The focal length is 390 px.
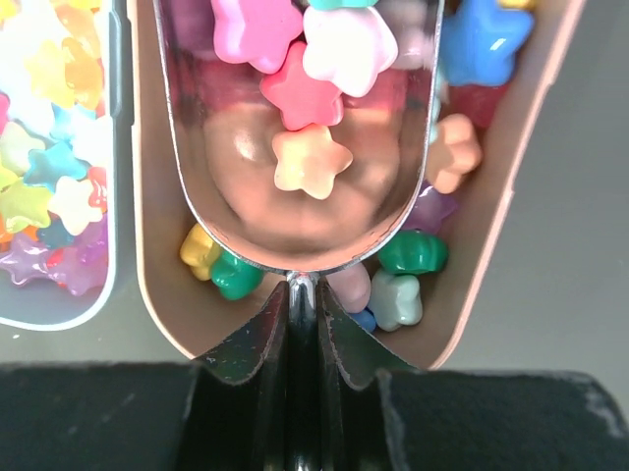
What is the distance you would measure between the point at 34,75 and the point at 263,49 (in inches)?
3.71

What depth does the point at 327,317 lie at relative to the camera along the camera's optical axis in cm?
10.6

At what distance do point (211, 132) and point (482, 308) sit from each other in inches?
4.93

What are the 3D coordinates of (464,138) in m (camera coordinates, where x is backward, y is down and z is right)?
(-0.122, -0.032, 0.048)

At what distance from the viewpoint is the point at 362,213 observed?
11.5cm

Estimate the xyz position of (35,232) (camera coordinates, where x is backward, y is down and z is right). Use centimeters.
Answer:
(-15.1, -0.3, -11.0)

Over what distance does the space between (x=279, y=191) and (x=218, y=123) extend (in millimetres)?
26

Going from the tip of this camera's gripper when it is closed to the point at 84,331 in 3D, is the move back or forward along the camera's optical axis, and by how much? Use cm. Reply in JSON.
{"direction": "forward", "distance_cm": 4.2}

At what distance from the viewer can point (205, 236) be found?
0.478 feet

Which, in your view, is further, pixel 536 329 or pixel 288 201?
pixel 536 329

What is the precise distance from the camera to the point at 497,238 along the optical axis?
147 mm

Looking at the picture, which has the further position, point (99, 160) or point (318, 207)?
point (99, 160)

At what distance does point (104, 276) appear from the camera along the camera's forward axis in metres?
0.144

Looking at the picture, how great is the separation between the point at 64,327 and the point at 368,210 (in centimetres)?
11.7

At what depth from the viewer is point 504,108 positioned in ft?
0.366

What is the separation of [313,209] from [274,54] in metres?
0.043

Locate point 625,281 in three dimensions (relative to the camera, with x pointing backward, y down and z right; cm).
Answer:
(-14.7, 1.6, 12.0)

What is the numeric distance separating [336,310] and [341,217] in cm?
2.7

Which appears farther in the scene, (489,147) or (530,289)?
(530,289)

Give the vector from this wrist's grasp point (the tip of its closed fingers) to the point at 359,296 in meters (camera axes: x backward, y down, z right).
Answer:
(0.007, 0.001, 0.020)

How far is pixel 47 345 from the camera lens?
0.198 m

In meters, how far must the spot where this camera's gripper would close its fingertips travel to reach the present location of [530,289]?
0.090

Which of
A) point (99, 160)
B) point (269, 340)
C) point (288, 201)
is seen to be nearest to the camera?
point (269, 340)

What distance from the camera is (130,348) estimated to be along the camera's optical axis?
191 millimetres

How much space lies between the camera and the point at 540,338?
0.528 ft

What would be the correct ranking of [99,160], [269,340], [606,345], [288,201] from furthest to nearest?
[606,345], [99,160], [288,201], [269,340]

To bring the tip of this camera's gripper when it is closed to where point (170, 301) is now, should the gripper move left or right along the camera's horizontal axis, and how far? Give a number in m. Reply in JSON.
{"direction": "left", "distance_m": 0.047}
